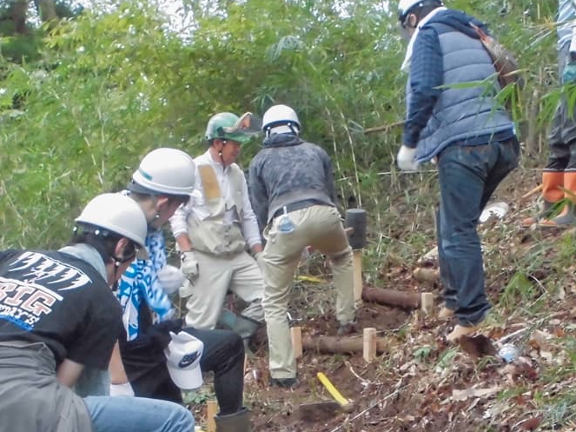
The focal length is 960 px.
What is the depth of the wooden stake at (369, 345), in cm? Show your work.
Edges: (369, 327), (369, 363)
Physical size ≈ 29.0 cm
Size in pixels = 363 − 327 = 36 px
Depth = focal length × physical size ÷ size in pixels = 960 × 29.0 ÷ 36 = 773.3 cm
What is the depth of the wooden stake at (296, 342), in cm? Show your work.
Edges: (295, 325), (298, 359)
Physical size ≈ 29.2 cm
Size in pixels = √((298 − 295)² + (359 − 325)²) = 34 px
Depth = focal length × physical size ÷ size in pixels = 960 × 29.2 ÷ 34 = 824.5 cm
